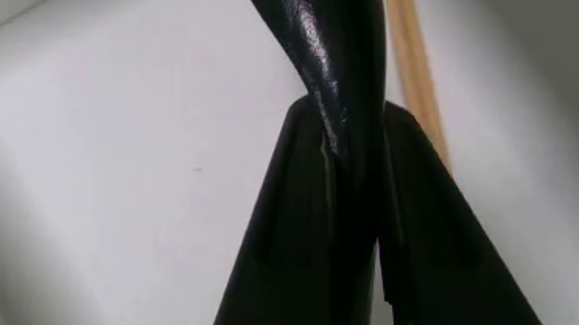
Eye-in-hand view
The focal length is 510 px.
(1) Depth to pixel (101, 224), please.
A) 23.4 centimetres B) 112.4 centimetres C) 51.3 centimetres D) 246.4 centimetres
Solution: A)
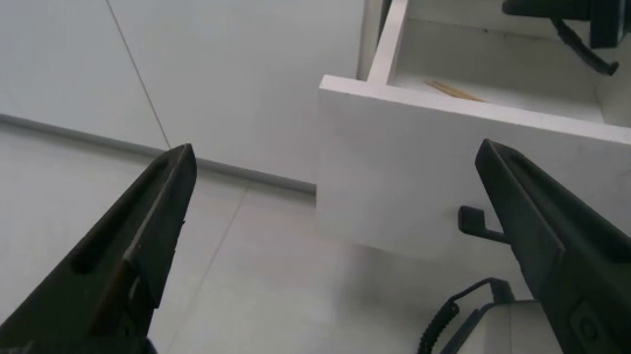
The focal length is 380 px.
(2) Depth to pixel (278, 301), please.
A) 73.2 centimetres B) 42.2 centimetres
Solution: A)
